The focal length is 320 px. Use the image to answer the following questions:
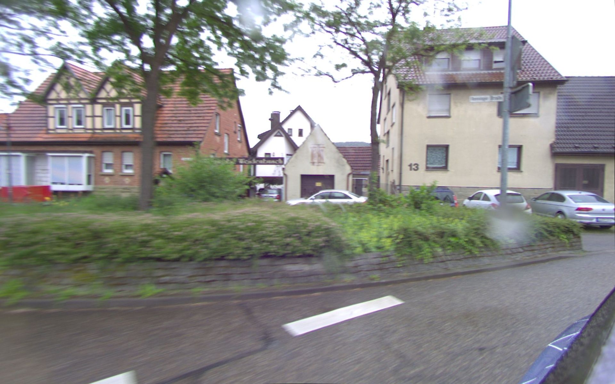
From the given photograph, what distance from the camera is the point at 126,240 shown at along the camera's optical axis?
164 inches

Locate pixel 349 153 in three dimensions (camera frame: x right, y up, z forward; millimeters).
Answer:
(4465, 3297, 30793)

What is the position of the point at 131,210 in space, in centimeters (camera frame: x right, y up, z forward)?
(-329, -40, 606)

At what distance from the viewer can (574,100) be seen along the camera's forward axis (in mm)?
18905

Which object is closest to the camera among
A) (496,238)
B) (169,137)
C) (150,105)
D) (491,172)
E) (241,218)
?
(241,218)

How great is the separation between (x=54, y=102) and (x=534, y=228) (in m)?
26.8

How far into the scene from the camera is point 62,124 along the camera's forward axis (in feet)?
73.9

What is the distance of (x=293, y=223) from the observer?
4.78m

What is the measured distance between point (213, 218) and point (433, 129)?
53.1ft

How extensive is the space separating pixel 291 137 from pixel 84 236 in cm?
3272

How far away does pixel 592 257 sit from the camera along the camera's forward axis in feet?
21.5

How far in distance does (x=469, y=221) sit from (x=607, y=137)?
1645 centimetres

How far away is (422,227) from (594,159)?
1694cm

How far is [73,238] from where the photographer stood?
4.14 m

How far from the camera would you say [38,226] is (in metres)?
4.17

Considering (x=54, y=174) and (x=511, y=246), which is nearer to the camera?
(x=511, y=246)

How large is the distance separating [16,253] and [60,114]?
2333 centimetres

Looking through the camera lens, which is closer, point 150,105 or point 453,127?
point 150,105

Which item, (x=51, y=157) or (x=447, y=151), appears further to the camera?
(x=51, y=157)

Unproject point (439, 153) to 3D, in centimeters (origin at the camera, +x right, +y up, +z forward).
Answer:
(772, 190, 1801)

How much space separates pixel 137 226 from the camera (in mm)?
4144

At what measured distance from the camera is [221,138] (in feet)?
75.6

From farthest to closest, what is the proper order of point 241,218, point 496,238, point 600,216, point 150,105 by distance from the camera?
point 600,216, point 150,105, point 496,238, point 241,218
